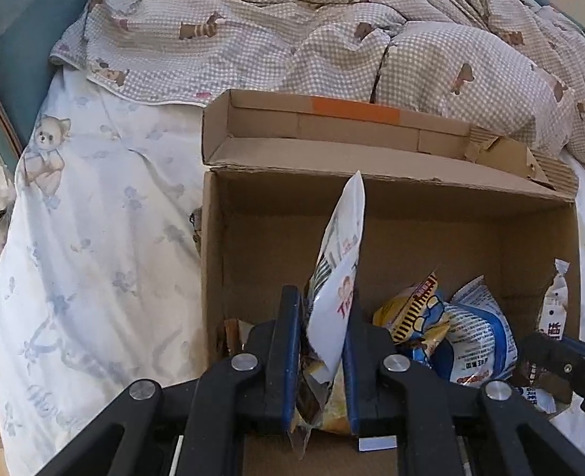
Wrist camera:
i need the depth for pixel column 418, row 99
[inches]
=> 15.4 inches
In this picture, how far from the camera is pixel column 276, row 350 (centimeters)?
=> 8.6 centimeters
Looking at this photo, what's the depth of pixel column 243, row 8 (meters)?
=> 0.440 meters
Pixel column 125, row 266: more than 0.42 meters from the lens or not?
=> Nope
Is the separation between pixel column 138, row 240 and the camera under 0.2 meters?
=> Nope
